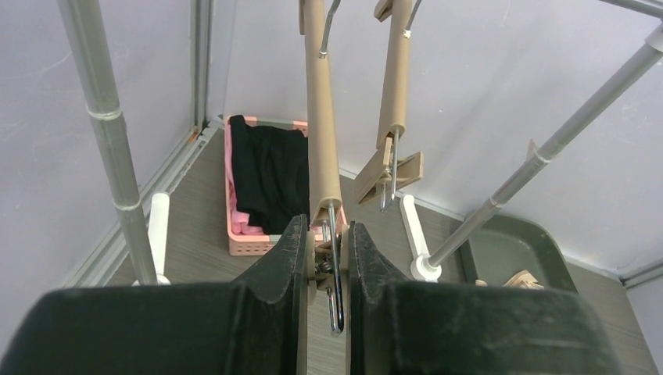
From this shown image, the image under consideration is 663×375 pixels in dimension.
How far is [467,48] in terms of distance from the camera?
0.585 meters

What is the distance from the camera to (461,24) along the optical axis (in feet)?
1.838

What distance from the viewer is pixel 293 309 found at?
6.9 centimetres

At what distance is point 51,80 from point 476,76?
0.632 metres

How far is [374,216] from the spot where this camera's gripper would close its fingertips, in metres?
0.631

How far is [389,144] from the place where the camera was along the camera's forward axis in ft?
0.622

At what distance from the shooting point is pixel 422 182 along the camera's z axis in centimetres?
82.4

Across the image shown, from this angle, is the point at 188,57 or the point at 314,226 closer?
the point at 314,226

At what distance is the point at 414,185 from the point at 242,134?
1.421 feet

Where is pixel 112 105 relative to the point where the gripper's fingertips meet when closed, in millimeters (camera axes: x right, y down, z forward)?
(-159, -80, 97)

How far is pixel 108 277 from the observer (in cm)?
53.7

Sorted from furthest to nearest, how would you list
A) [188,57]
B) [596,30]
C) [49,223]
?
[188,57]
[596,30]
[49,223]

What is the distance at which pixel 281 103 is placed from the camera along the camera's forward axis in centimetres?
74.4

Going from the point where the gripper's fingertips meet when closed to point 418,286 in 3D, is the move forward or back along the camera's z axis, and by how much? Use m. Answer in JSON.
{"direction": "back", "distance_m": 0.114}

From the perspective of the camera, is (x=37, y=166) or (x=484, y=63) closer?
(x=37, y=166)

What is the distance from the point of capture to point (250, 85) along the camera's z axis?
2.388 ft

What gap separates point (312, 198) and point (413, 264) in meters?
0.596

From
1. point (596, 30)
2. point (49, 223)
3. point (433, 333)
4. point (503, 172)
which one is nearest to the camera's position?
point (433, 333)

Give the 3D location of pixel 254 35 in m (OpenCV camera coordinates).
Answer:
(-0.148, -0.298, 0.648)

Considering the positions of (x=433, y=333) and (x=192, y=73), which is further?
(x=192, y=73)

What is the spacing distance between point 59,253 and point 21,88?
260 millimetres

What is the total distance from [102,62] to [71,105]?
0.801 ft

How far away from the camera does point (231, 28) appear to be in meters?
0.646

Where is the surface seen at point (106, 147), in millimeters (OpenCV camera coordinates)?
(-181, -34, 271)

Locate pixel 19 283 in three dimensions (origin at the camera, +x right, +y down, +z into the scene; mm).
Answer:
(-397, 119, 425)

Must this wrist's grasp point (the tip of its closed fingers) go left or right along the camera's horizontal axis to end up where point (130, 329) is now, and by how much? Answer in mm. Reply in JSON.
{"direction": "left", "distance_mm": 17}

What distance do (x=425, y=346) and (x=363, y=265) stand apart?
6.1 centimetres
